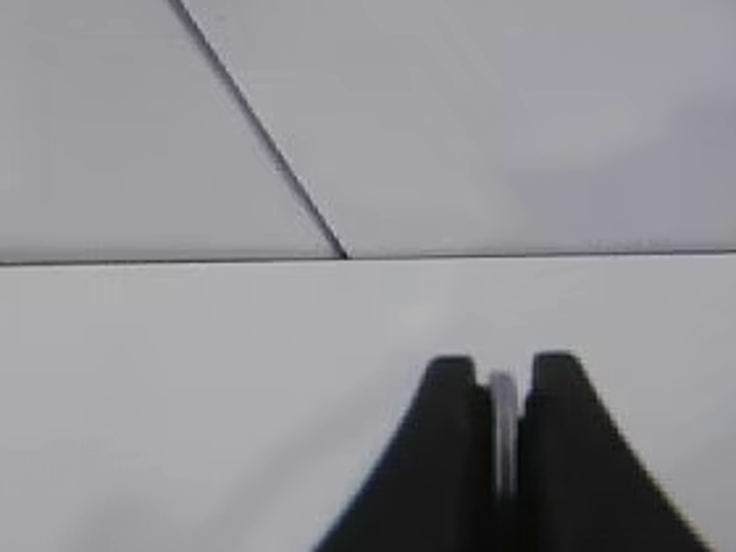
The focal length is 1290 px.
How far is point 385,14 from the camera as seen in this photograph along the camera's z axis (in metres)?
0.29

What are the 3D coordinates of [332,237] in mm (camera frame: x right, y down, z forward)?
(-11, -12, 410)

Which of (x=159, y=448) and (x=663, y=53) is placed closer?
(x=663, y=53)

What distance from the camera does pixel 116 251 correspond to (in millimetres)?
445

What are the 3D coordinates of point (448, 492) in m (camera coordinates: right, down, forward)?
(0.006, 0.015, 0.092)

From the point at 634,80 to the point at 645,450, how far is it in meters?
0.10

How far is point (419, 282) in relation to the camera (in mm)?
404

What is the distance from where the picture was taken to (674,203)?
0.35 m

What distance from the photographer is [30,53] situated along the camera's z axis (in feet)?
1.10

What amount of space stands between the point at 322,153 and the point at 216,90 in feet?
0.12

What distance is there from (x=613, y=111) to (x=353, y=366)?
12.4 centimetres

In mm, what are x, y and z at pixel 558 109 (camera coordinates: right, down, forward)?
(47, -42, 317)

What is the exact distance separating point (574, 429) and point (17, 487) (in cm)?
34.3

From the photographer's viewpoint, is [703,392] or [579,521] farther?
[703,392]

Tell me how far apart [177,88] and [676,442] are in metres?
0.16

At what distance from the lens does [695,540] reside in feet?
0.28

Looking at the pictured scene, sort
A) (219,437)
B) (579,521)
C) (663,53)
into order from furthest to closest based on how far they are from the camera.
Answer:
(219,437), (663,53), (579,521)

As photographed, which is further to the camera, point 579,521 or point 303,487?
point 303,487

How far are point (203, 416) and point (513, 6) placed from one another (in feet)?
0.59

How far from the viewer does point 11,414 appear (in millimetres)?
436

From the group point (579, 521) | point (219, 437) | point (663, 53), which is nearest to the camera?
point (579, 521)

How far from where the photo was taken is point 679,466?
33.6cm

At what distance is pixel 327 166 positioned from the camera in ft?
1.20
